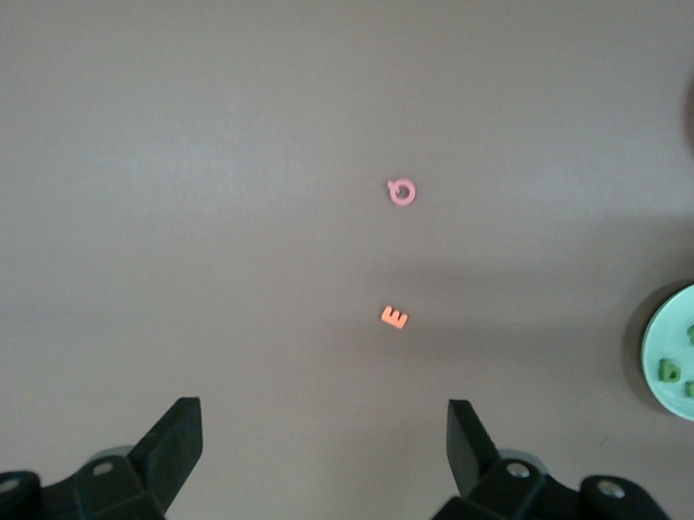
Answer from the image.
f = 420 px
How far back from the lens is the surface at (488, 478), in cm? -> 10 cm from the camera.
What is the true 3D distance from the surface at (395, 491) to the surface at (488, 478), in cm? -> Around 57 cm, point to point.
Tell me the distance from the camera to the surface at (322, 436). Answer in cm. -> The depth is 59 cm.
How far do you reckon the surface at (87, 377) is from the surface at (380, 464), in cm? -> Best guess: 43 cm.
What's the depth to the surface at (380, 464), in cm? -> 60 cm.
